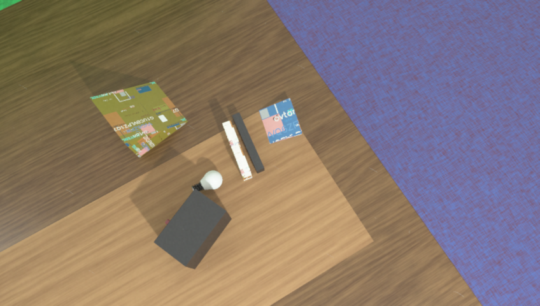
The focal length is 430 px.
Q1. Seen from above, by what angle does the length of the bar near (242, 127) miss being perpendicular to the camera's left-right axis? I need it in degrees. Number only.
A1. 19

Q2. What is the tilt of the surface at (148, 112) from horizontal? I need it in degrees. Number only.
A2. 35

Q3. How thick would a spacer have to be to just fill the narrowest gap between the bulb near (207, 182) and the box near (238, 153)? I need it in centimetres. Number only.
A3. 3.2

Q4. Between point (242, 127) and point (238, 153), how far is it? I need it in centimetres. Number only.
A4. 6.2

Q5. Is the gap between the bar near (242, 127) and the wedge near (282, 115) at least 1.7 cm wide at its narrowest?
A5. Yes.

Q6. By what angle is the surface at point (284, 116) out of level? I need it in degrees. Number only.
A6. 13

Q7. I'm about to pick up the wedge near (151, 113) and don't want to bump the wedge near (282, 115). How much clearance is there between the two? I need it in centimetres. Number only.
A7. 13.0

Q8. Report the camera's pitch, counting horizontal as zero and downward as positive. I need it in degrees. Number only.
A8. 72

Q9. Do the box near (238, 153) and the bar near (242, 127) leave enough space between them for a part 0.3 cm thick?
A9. Yes.

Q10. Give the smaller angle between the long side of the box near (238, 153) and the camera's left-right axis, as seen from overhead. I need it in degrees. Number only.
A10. 69

